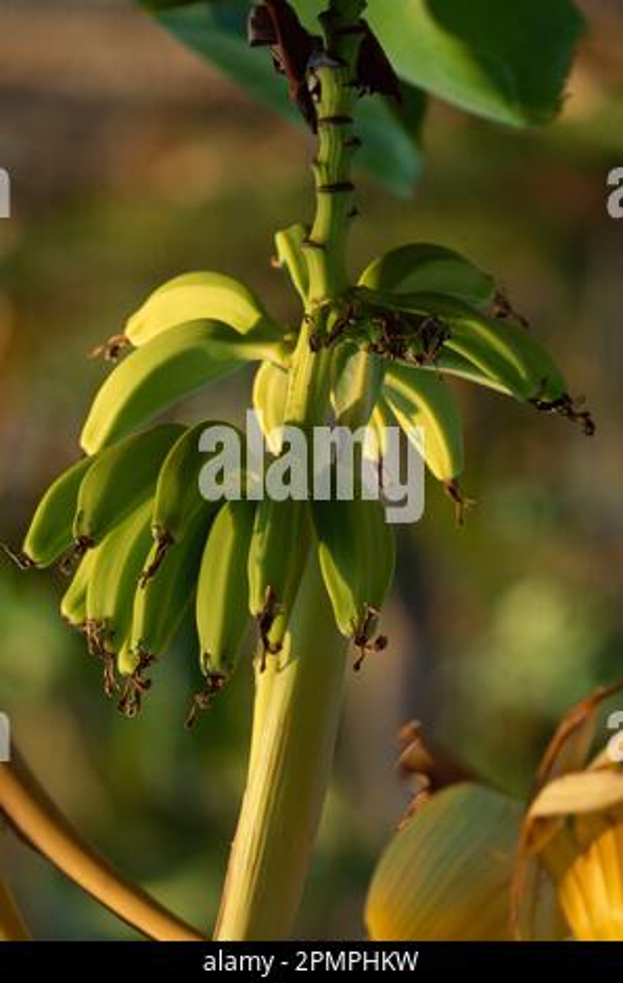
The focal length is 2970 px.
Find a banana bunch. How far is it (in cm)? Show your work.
Pixel: (268, 540)
Opposite edges: (63, 615), (490, 277)
Size in pixels = sqrt((490 - 63)^2 + (615 - 277)^2) = 545 px
Actual size: about 30.9 cm
Depth = focal length * actual size / size in pixels = 2970 * 30.9 / 545 = 168.4 cm
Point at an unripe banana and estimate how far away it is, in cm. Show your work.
Pixel: (170, 375)
Opposite edges: (82, 431), (274, 329)
Size in pixels = sqrt((274 - 82)^2 + (431 - 329)^2) = 217 px
Actual size: about 12.7 cm
Depth = focal length * actual size / size in pixels = 2970 * 12.7 / 217 = 173.8 cm
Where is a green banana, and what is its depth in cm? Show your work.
Pixel: (159, 613)
Opposite edges: (120, 707), (201, 511)
Size in pixels = sqrt((201 - 120)^2 + (707 - 511)^2) = 212 px
Actual size: about 12.0 cm
Depth = focal length * actual size / size in pixels = 2970 * 12.0 / 212 = 168.1 cm
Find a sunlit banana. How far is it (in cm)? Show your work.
Pixel: (224, 595)
Opposite edges: (191, 720), (235, 503)
Size in pixels = sqrt((235 - 191)^2 + (720 - 503)^2) = 221 px
Actual size: about 12.5 cm
Depth = focal length * actual size / size in pixels = 2970 * 12.5 / 221 = 168.0 cm
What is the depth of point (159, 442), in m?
1.738
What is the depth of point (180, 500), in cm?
166.3
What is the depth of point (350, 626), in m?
1.607
